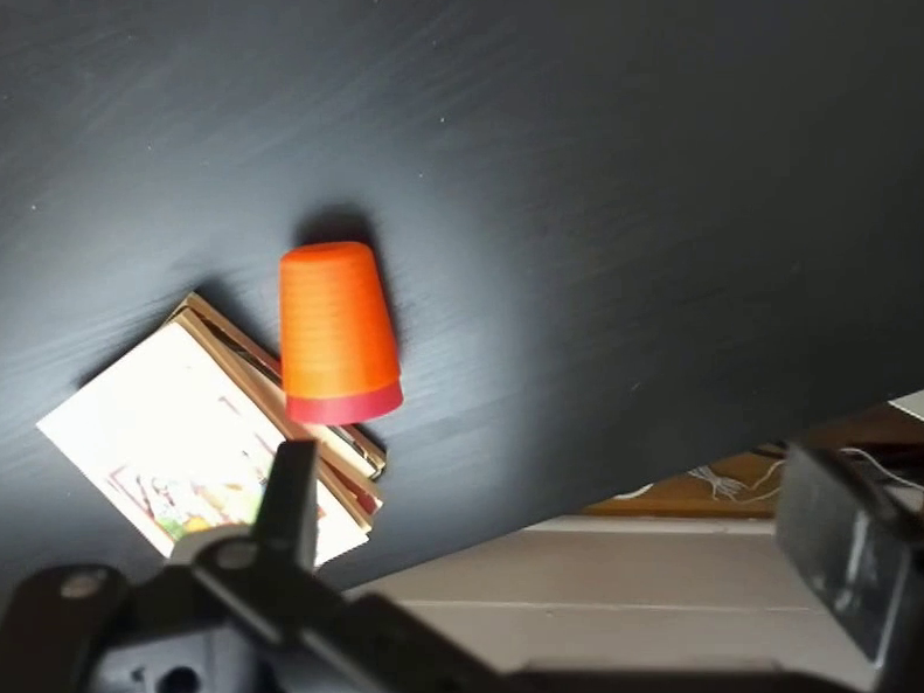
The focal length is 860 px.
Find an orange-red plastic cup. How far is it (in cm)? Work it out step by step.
Location: (339, 357)
Edges: (323, 244), (347, 423)
Size in pixels = sqrt((347 - 323)^2 + (423 - 244)^2) = 181 px
True size ≈ 10.9 cm
Depth = focal length * true size / size in pixels = 860 * 10.9 / 181 = 51.8 cm
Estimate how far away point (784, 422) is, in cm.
60.3
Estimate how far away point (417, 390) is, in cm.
59.8
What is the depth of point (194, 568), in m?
0.113
